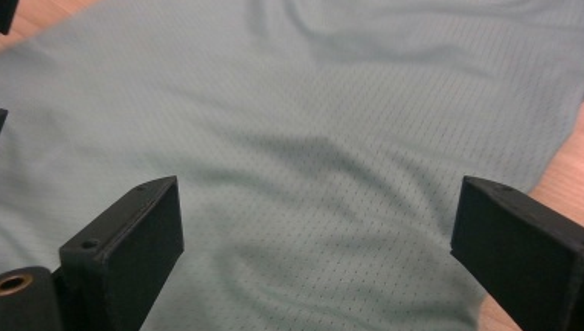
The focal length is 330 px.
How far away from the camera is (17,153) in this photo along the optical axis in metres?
0.139

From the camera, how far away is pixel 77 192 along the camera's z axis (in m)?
0.131

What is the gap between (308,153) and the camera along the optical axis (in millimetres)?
143

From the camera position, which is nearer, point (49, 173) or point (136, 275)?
point (136, 275)

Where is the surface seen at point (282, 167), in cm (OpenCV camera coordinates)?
(-0.4, 0.1, 13.9)

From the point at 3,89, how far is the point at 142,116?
71 millimetres

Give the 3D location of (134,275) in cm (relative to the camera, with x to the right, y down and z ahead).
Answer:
(-3.3, 2.3, 6.8)

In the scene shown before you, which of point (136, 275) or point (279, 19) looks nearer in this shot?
point (136, 275)

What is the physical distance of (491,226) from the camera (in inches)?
3.11

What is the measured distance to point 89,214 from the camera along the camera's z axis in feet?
0.412

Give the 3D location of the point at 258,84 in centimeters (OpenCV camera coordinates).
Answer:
(-1.7, -4.0, 16.4)

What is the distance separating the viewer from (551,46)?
17.7 cm

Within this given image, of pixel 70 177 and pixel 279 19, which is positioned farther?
pixel 279 19

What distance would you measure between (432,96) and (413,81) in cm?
1.2

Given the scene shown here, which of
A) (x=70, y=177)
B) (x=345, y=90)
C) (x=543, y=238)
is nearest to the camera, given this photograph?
(x=543, y=238)

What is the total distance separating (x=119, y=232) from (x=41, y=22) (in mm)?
195

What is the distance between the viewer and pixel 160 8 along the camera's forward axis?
19.1 cm

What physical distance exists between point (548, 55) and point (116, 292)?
218mm

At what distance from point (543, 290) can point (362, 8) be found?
17.6 cm

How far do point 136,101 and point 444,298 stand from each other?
0.153 metres

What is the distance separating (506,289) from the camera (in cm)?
7.4

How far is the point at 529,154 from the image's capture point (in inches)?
5.62

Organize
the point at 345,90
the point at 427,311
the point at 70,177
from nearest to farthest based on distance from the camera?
the point at 427,311
the point at 70,177
the point at 345,90
